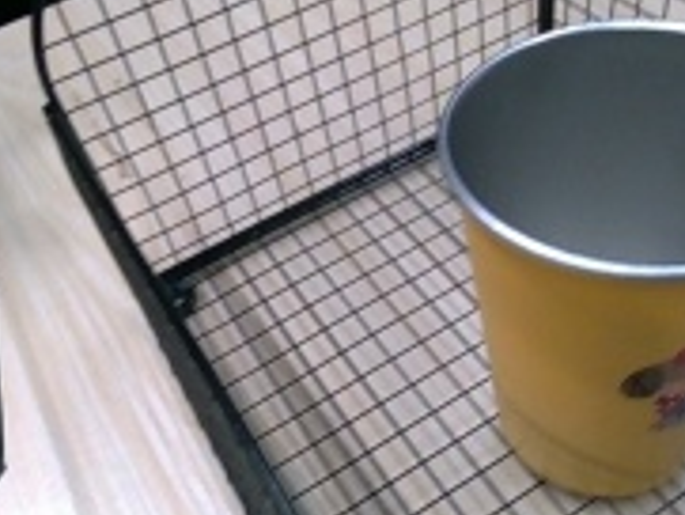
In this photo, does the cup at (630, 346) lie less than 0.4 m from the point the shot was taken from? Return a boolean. true
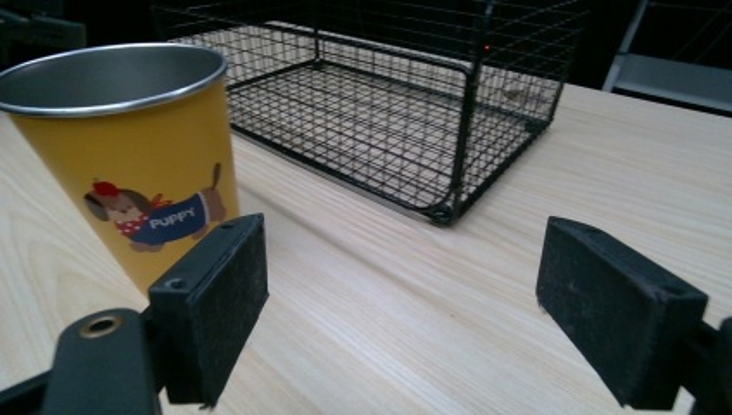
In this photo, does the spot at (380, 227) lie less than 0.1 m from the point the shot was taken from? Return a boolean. false
